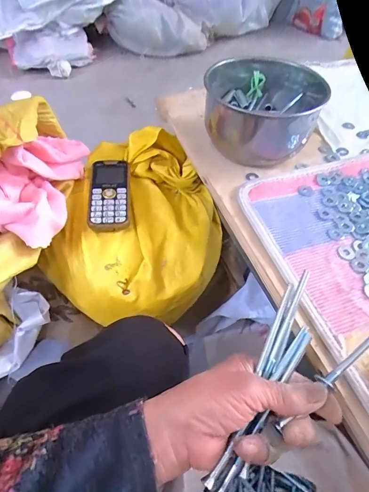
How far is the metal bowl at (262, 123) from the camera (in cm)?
49.7
